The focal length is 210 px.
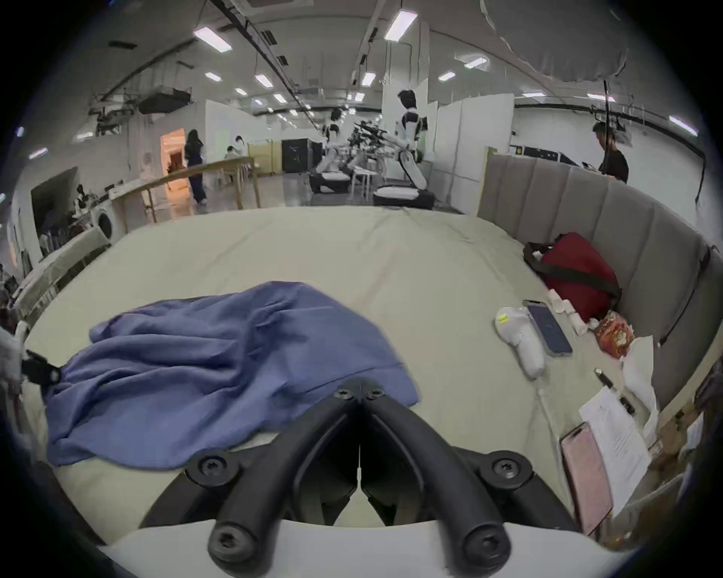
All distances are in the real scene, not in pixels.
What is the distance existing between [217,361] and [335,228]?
1.720 feet

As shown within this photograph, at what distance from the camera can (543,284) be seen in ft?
1.384

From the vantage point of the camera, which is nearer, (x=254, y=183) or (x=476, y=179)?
(x=254, y=183)

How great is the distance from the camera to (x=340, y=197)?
3.264 meters

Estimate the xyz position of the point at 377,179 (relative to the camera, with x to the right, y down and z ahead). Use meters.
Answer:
(0.232, -1.645, 2.925)

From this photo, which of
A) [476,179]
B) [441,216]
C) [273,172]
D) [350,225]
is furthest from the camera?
[273,172]

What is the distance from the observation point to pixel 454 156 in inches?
102.42

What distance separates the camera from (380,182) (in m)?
3.184

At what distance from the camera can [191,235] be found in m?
0.607

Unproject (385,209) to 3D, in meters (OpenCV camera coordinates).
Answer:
(0.102, -0.348, 0.890)

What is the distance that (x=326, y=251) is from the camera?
1.609ft

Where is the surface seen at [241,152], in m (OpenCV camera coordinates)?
(-3.643, -4.177, 4.974)

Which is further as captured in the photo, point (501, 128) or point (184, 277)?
point (501, 128)

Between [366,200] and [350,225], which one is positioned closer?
[350,225]

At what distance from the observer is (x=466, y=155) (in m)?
2.337

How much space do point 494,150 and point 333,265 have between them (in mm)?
980

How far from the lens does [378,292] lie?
1.203 feet

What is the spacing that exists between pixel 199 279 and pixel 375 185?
3.104 m

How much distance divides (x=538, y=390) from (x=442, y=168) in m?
3.652

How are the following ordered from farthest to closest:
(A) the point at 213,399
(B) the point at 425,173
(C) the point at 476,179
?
(B) the point at 425,173, (C) the point at 476,179, (A) the point at 213,399

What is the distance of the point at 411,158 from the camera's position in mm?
2048

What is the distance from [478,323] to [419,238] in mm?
352

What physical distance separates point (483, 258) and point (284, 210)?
775mm
